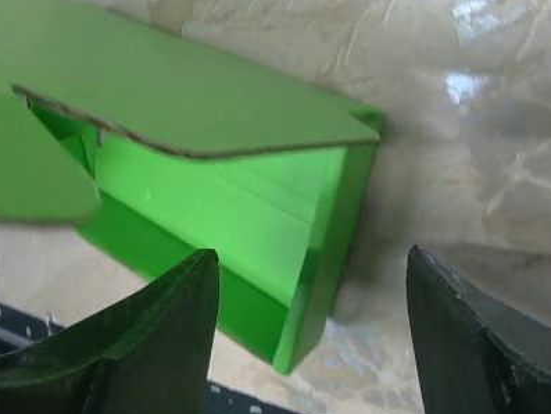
please estimate depth for point (526,260)
Reply in plain English.
It's about 13.8 cm away.
Pick the nearer of point (145,382) and point (351,171). Reply in plain English.
Should be point (145,382).
From where this photo was taken, how far away is point (294,188)? Reply in plain English.
The depth is 17.7 cm.
How much is the distance from point (145,382) to point (526,260)? Reply in plain English.
Somewhere around 10.0 cm.
